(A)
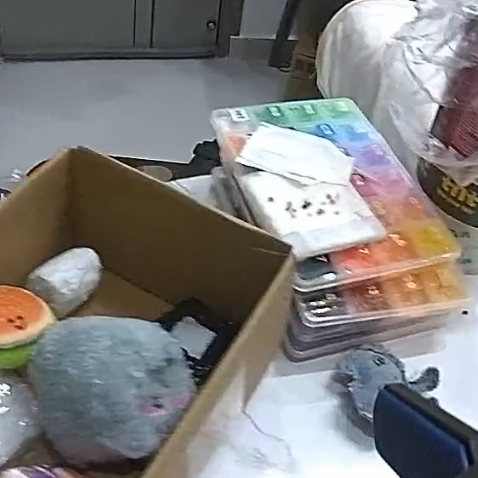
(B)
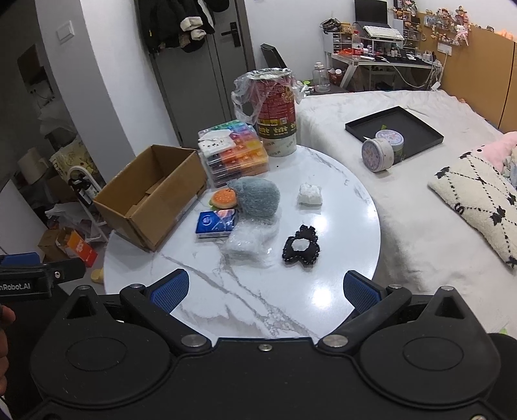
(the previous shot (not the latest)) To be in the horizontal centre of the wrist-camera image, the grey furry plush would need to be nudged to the right.
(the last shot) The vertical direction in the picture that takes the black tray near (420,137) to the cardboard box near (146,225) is down.
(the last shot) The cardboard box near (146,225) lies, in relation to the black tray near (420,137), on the left side of it in the image.
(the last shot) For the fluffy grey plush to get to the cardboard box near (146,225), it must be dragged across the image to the left.
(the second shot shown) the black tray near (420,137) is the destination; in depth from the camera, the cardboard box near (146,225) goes farther
